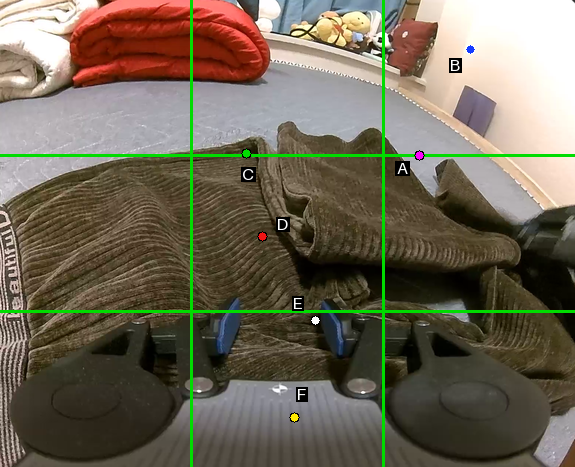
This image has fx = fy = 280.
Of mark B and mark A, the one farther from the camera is mark B.
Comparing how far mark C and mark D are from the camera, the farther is mark C.
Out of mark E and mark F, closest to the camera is mark F.
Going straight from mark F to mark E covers 11.0 cm.
